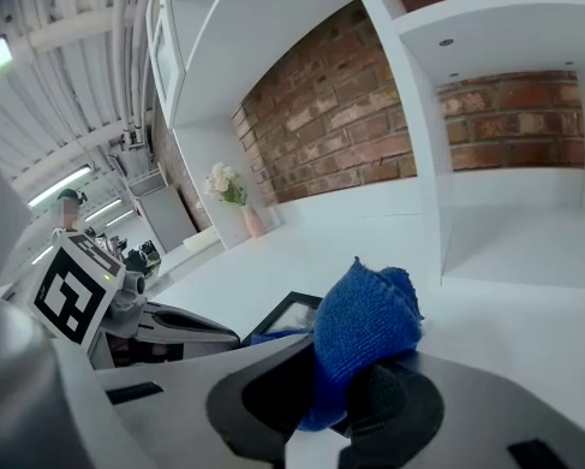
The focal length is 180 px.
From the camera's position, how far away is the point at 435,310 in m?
0.131

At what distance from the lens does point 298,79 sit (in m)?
0.489

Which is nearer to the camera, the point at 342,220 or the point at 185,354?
the point at 185,354

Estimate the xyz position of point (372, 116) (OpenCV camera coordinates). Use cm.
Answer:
(18.9, -30.4, 39.1)

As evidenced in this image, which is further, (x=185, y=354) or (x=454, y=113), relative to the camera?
(x=454, y=113)

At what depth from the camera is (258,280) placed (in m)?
0.364

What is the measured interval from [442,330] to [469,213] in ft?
0.815

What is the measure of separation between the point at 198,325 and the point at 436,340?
9.28 inches

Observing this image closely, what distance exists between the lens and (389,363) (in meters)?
0.057

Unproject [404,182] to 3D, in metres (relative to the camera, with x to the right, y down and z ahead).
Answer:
(0.236, -0.118, 0.342)

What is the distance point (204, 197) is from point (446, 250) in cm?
72.8

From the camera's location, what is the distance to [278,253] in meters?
0.468

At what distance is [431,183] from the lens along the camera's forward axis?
12.5 cm

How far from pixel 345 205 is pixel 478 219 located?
329 millimetres

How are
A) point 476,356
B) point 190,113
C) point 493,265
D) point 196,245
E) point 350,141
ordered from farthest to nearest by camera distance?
point 196,245, point 190,113, point 350,141, point 493,265, point 476,356

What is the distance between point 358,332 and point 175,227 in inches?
115.70

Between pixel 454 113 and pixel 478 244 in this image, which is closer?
pixel 478 244

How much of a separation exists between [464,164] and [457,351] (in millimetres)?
404

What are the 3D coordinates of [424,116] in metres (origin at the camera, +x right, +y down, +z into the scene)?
(0.097, -0.096, 0.107)

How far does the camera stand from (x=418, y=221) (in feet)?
1.023

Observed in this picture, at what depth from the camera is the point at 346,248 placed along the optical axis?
1.113 ft

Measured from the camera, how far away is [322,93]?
458mm

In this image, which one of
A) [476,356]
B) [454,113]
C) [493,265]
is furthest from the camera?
[454,113]
